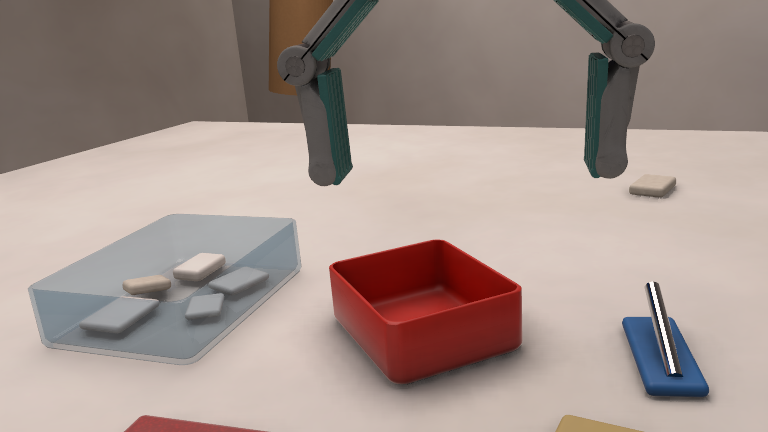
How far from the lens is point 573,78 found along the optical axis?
6.988ft

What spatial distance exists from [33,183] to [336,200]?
53.4 centimetres

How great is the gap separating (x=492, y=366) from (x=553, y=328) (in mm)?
68

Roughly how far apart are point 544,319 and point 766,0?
175.2 cm

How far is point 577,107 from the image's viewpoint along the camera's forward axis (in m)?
2.152

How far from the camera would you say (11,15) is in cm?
165.2

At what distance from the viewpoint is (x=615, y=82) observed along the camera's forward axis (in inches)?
9.41

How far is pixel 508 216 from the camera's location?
724mm

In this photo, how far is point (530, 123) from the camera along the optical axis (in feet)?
7.345

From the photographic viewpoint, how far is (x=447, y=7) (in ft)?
7.371

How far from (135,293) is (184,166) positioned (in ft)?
1.789

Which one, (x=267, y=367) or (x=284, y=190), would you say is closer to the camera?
(x=267, y=367)

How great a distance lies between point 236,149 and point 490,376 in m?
0.847

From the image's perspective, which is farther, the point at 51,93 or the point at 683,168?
the point at 51,93

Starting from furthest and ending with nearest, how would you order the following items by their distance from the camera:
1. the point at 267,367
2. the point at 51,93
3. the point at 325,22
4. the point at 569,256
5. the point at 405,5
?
1. the point at 405,5
2. the point at 51,93
3. the point at 569,256
4. the point at 267,367
5. the point at 325,22

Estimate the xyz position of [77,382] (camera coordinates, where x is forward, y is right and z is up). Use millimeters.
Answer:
(461, -210, -114)

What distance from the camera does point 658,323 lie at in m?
0.425

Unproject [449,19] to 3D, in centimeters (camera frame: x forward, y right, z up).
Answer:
(225.6, 21.9, 65.8)

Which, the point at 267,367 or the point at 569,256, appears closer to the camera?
the point at 267,367

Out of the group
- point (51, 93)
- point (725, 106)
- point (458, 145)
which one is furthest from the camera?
point (725, 106)

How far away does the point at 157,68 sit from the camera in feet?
6.807

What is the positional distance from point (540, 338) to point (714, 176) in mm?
461

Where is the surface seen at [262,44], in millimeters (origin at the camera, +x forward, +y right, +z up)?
(2634, -475, 670)
